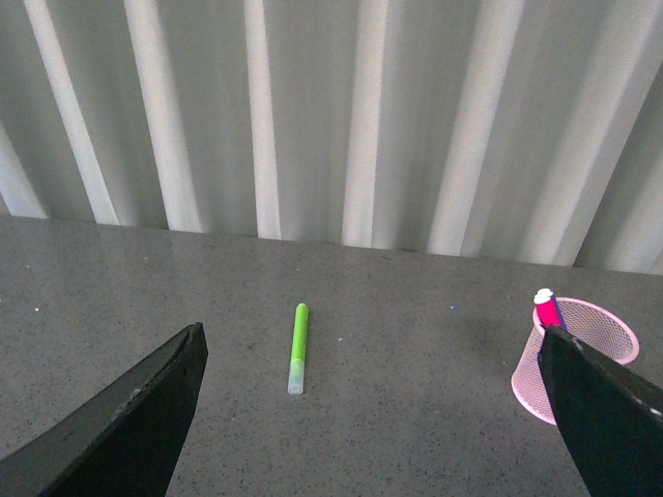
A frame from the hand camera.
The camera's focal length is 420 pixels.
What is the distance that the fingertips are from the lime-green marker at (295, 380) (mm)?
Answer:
about 355 millimeters
